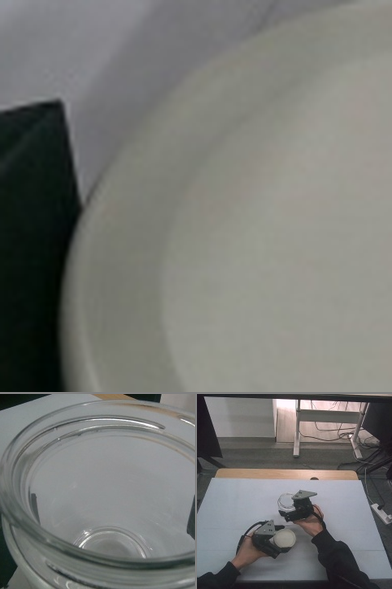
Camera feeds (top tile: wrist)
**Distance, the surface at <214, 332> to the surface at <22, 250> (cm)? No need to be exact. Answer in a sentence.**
I'd say 2 cm.

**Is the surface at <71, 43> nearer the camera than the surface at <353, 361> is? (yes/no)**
No

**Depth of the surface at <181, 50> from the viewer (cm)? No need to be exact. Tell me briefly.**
Depth: 23 cm.

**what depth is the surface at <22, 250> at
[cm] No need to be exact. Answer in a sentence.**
It's roughly 8 cm from the lens.

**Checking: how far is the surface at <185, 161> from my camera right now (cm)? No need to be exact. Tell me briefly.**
Looks like 9 cm.

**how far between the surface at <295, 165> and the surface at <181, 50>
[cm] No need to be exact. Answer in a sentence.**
It comes to 15 cm.

